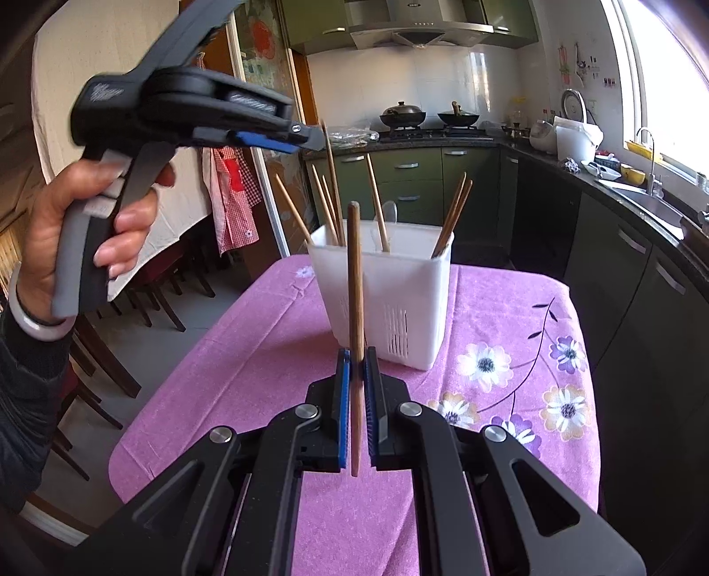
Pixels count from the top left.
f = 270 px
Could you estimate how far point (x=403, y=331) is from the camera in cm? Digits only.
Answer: 28.4
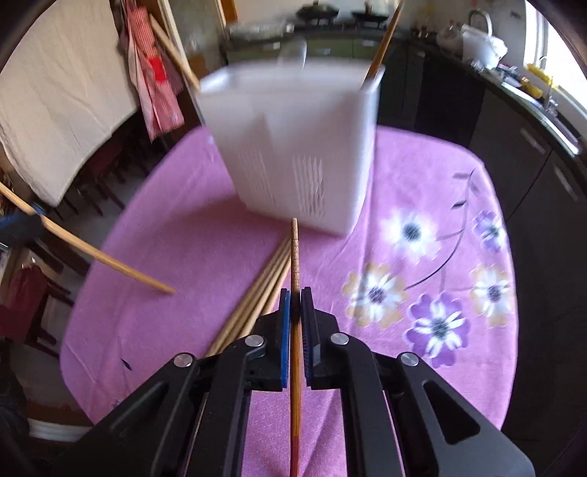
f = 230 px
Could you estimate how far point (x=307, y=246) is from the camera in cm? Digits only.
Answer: 23.5
